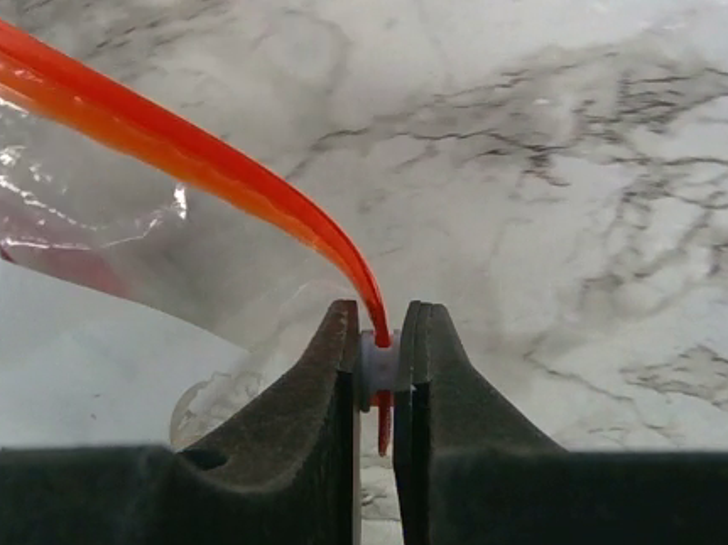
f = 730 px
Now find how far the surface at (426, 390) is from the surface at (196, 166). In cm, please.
roughly 6.5 centimeters
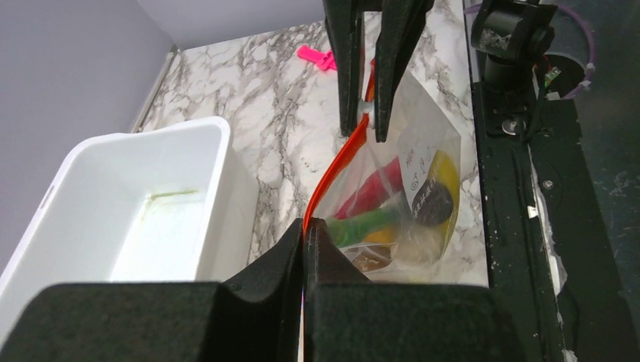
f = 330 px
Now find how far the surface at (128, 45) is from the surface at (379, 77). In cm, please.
roughly 84.9 centimeters
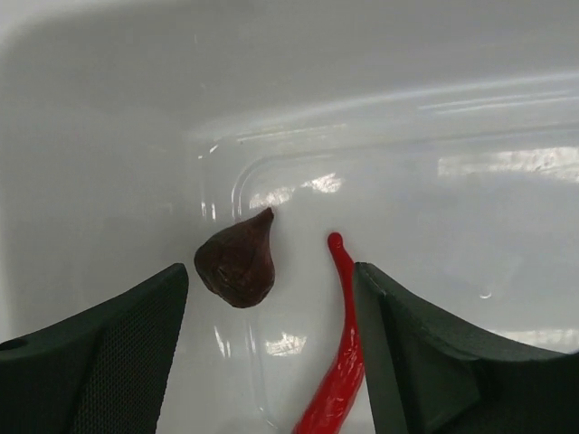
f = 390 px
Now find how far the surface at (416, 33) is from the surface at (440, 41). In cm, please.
roughly 2.5 centimeters
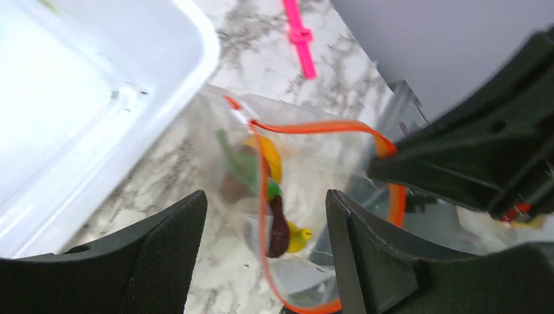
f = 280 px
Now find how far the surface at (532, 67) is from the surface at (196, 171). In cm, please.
roughly 34.8 centimeters
